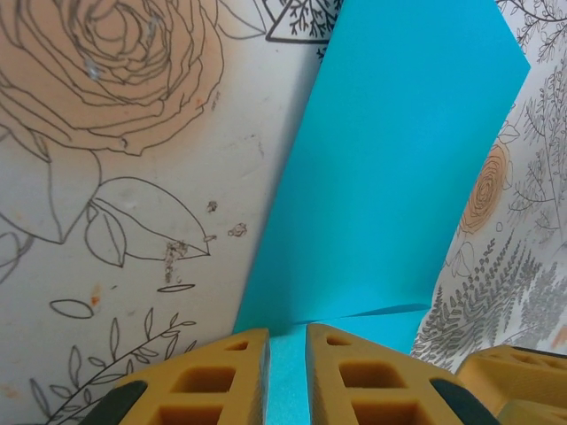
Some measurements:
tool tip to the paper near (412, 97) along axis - 3.5 cm.
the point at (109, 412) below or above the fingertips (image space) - Below.
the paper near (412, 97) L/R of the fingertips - Right.
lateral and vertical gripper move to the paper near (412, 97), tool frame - Right: 3.6 cm, up: 5.9 cm.
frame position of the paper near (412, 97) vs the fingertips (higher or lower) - Higher.
